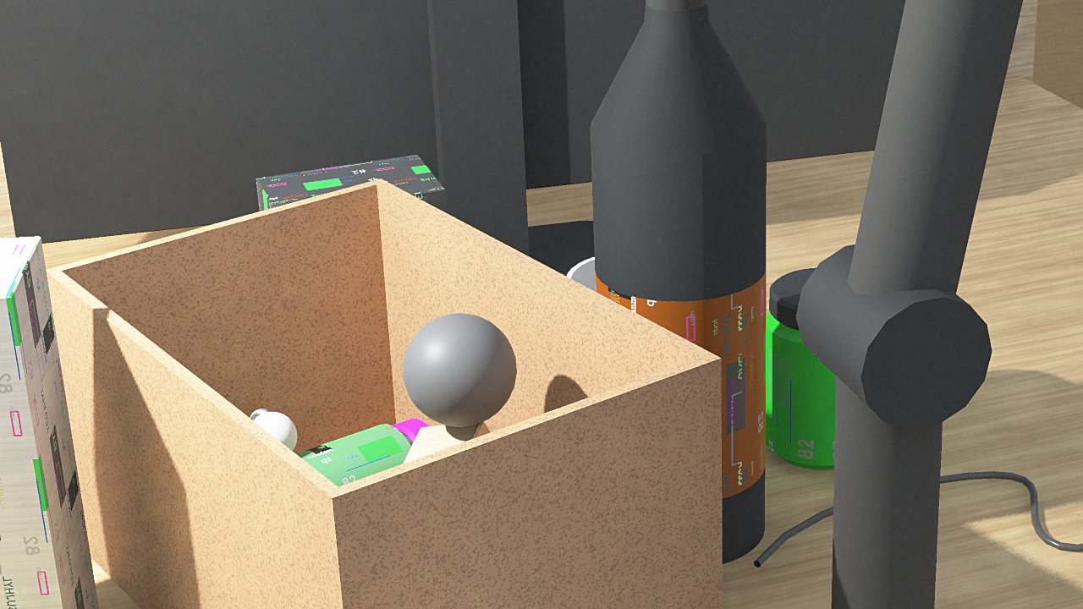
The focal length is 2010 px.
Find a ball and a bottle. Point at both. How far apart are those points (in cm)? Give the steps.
Ball: pixel (459, 370), depth ≈ 95.2 cm
Bottle: pixel (691, 225), depth ≈ 98.0 cm
Offset in the image plane ≈ 13.2 cm
Depth offset = 98.0 - 95.2 = 2.8 cm
Distance = √(offset in the image plane² + depth offset²) = √(13.2² + 2.8²) = 13.5 cm
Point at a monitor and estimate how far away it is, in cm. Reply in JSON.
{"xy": [376, 89], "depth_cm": 132.6}
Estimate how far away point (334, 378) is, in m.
1.15
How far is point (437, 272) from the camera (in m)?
1.09
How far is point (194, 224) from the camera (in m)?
1.34
